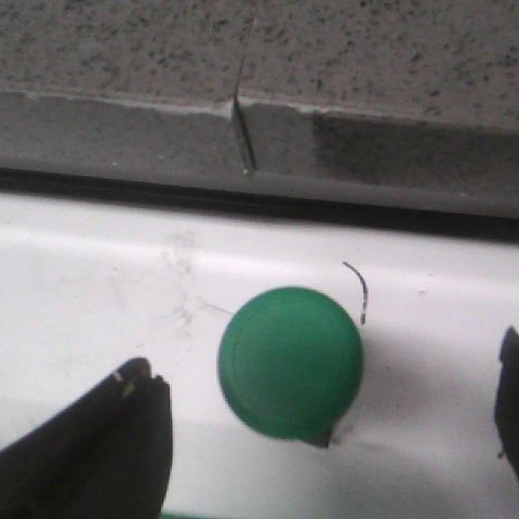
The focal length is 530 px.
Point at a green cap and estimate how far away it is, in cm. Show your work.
Pixel: (290, 363)
Endpoints: (256, 431), (324, 294)
Size in pixels = √((324 − 256)² + (431 − 294)²) = 153 px
Physical size ≈ 3.9 cm
Distance from the camera = focal length × physical size ÷ size in pixels = 530 × 3.9 ÷ 153 = 13.5 cm
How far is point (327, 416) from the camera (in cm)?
13.1
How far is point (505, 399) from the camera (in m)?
0.110
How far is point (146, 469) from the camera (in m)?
0.104
